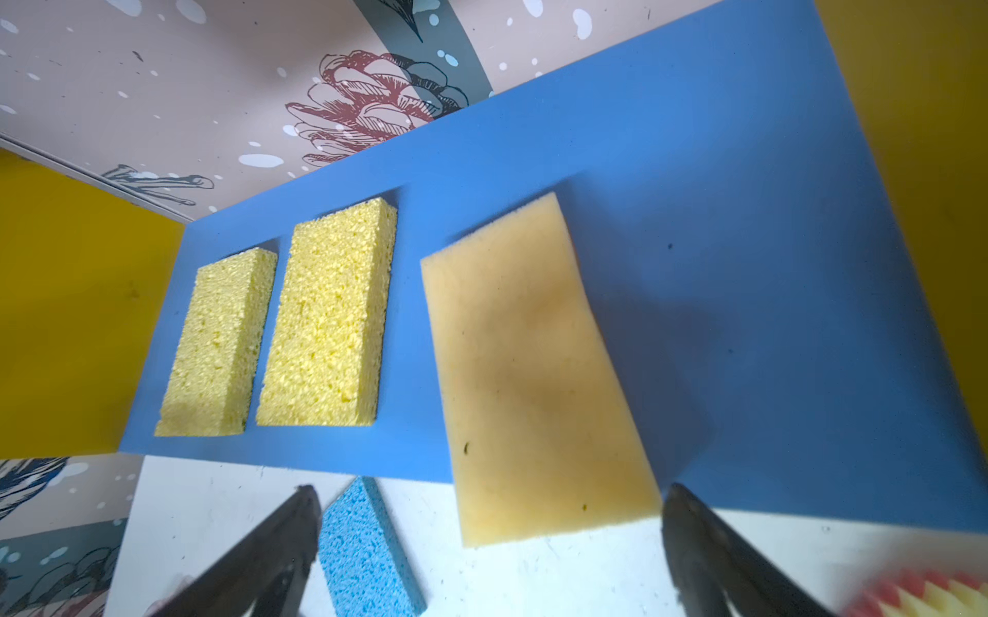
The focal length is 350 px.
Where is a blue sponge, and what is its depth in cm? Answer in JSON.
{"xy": [362, 556], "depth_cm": 30.8}
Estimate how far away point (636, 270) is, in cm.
14.3
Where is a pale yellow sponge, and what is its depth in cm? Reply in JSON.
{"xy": [324, 358], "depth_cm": 18.8}
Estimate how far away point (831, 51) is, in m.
0.13
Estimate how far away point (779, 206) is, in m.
0.13
